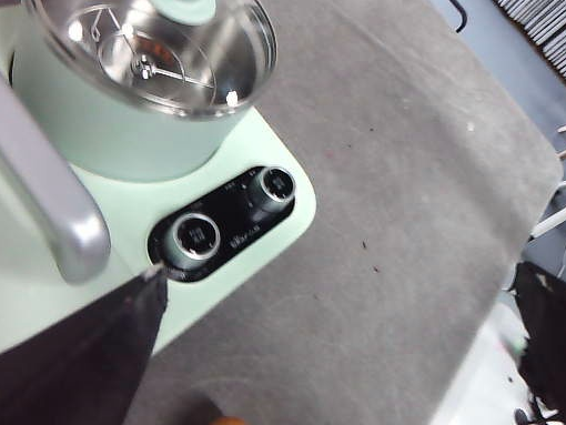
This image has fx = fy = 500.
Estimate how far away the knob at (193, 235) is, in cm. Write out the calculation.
True size ≈ 3.8 cm
Opposite edges: (182, 269), (201, 213)
Apparent size = √((201 - 182)² + (269 - 213)²) = 59 px
Distance = focal length × true size / apparent size = 500 × 3.8 / 59 = 32.2 cm
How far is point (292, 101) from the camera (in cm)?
57.6
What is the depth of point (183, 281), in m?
0.336
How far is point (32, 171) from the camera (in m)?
0.250
